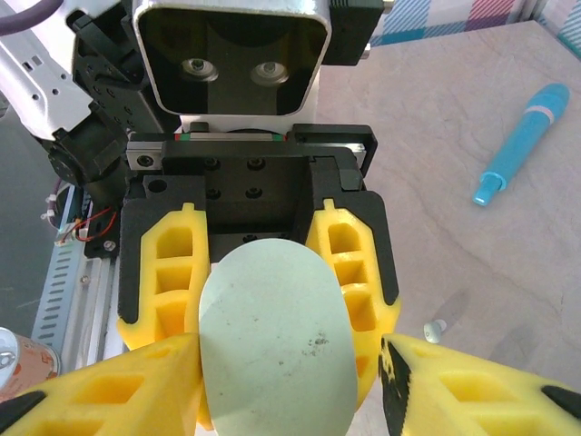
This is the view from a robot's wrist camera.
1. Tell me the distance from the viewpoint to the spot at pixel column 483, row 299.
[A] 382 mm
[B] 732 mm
A
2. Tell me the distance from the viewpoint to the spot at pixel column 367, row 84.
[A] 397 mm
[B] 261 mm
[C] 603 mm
C
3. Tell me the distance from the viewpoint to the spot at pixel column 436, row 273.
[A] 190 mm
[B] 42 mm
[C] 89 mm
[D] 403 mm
D
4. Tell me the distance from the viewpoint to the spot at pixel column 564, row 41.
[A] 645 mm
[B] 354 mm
A
